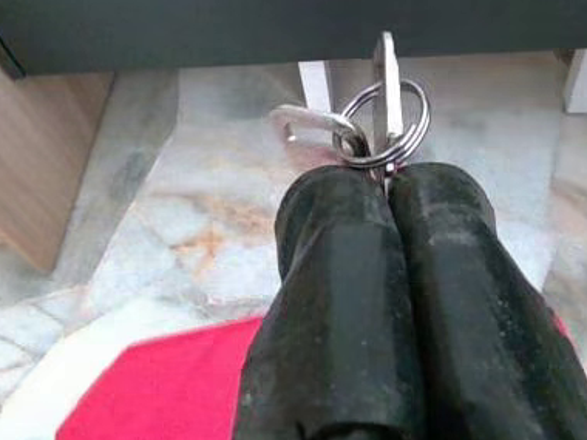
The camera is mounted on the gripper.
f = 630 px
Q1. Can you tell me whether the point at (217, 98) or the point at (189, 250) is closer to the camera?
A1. the point at (189, 250)

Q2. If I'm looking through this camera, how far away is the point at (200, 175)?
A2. about 946 mm

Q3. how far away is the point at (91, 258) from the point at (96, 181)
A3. about 134 mm

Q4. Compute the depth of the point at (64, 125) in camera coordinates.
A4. about 918 mm

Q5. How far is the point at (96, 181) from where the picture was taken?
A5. about 972 mm

